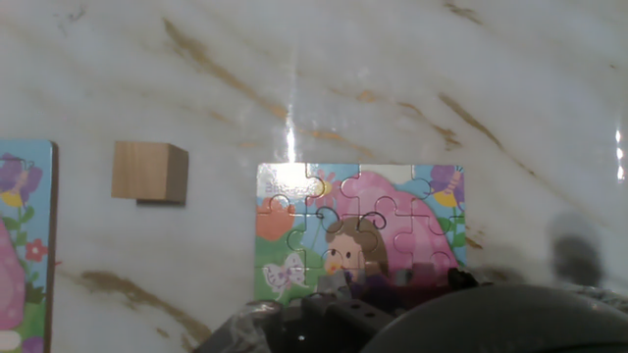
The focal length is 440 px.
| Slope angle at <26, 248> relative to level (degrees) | 3 |
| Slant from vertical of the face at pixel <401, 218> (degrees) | 89 |
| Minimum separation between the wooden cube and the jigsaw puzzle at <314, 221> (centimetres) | 4.0 |
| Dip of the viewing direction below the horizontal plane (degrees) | 85 |
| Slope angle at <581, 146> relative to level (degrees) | 0 |
